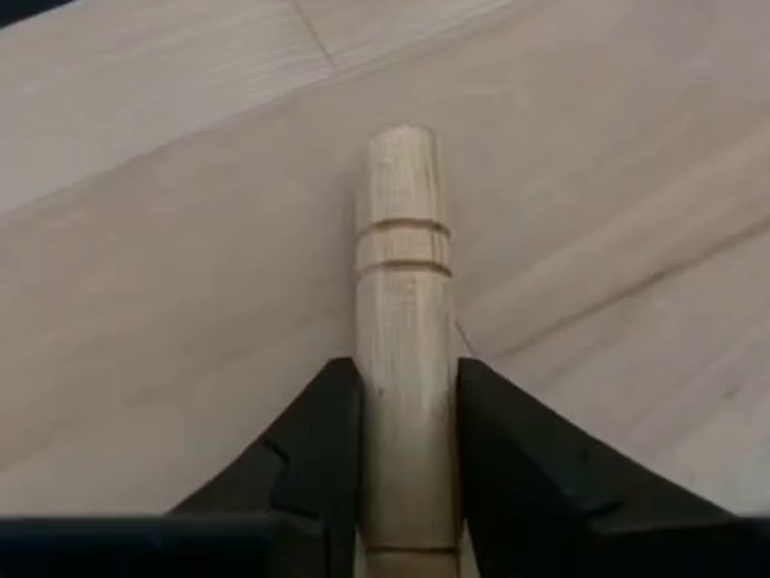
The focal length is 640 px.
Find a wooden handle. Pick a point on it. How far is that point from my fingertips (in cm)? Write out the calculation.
Where the fingertips would meet: pixel (400, 385), depth ≈ 10.9 cm
Wooden handle: pixel (407, 362), depth ≈ 9.3 cm
Ahead = object depth − fingertip depth = 9.3 − 10.9 = -1.6 cm
Right of the fingertips ≈ 0.0 cm
Down from the fingertips ≈ -0.6 cm
Distance = √(ahead² + right² + down²) = √((-1.6)² + 0.0² + (-0.6)²) = 1.7 cm
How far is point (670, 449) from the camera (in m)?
0.10
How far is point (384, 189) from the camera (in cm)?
10.1
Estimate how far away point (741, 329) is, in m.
0.10
